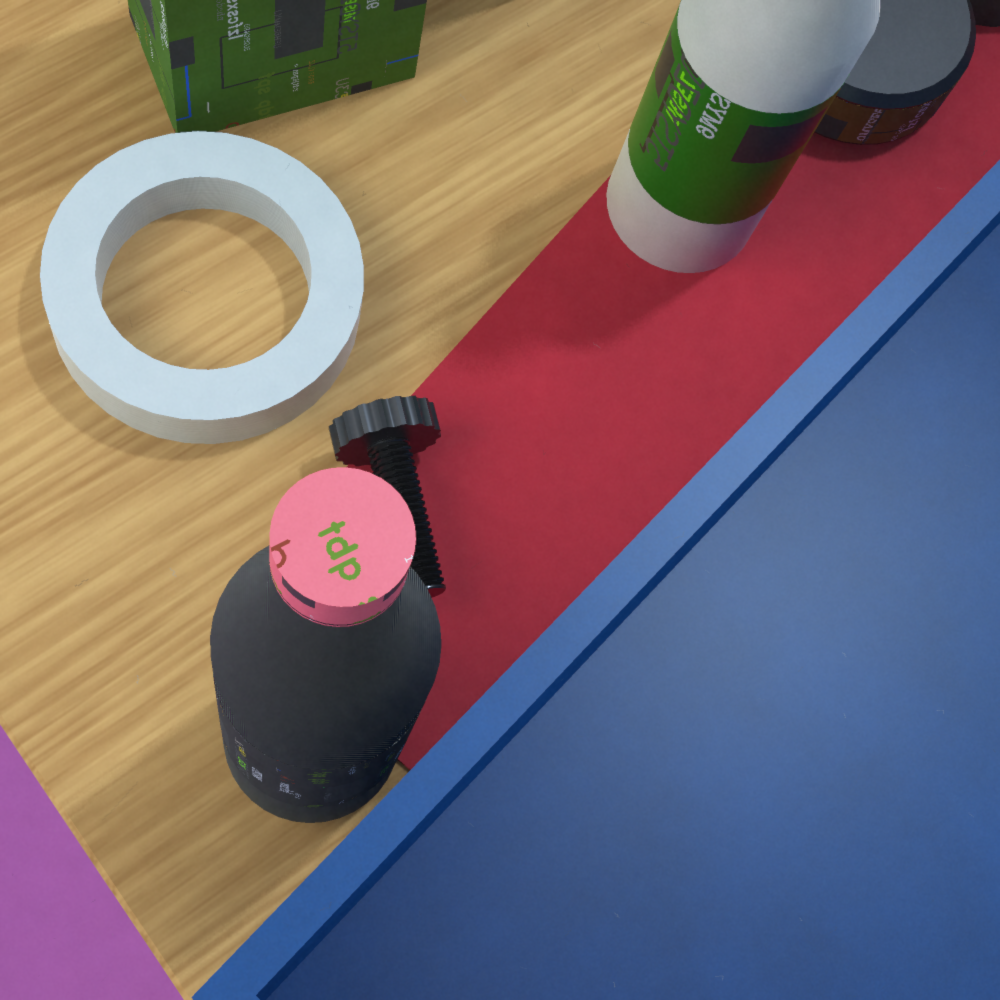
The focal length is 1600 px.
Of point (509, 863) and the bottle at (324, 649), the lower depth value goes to the bottle at (324, 649).
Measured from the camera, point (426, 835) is 53.9 centimeters away.
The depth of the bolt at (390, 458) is 55.6 centimeters.
